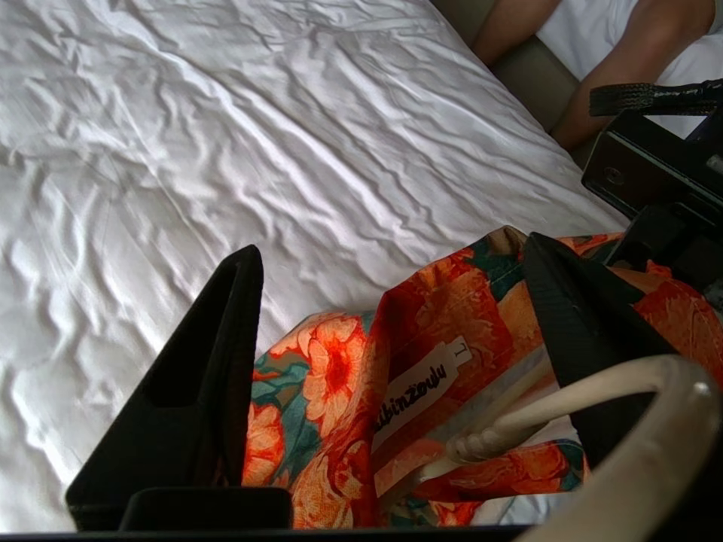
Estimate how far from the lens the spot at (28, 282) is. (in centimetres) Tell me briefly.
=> Roughly 49.7 centimetres.
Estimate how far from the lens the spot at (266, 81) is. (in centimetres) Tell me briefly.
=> Roughly 68.5 centimetres.
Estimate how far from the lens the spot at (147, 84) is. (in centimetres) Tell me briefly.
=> Roughly 63.3 centimetres.
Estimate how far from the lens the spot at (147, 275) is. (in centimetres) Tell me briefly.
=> Roughly 53.1 centimetres.
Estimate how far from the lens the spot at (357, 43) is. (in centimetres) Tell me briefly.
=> Roughly 76.2 centimetres.
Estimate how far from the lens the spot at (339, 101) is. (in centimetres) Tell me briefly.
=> Roughly 70.4 centimetres.
